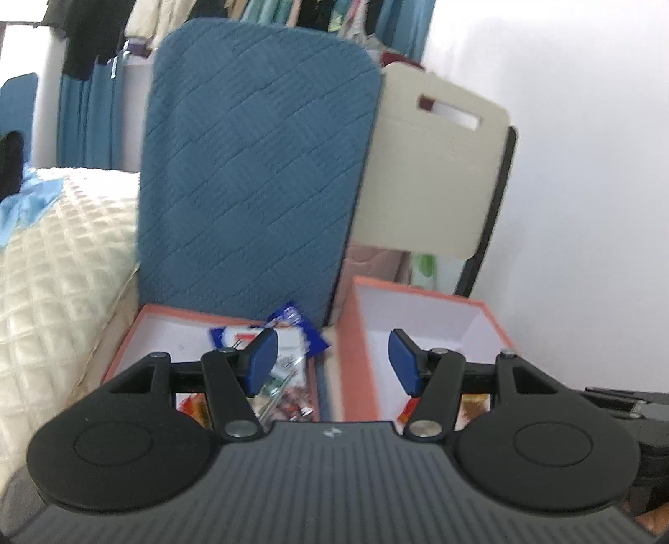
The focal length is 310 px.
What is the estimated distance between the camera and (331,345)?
58.7cm

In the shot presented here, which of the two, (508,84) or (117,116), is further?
(117,116)

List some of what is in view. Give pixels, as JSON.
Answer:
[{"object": "cream quilt", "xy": [54, 272]}]

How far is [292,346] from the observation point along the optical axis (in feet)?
1.611

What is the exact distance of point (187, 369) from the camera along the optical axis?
9.1cm

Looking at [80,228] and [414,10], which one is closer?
[80,228]

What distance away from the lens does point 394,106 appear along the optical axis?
1.619 ft

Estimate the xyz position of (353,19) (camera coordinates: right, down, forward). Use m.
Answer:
(0.081, -1.109, 1.067)

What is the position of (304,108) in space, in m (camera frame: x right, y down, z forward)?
(-0.047, -0.245, 0.435)

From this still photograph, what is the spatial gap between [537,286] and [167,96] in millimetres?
884

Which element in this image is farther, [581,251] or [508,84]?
[508,84]

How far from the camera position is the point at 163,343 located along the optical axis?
18.86 inches

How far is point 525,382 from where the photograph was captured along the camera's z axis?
0.081 meters

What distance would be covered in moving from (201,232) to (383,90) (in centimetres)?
39.2

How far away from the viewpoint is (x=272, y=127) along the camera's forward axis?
0.440m

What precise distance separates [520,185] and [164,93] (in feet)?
2.918

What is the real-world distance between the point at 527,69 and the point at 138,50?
148.9 centimetres

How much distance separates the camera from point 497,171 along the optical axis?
58.6cm
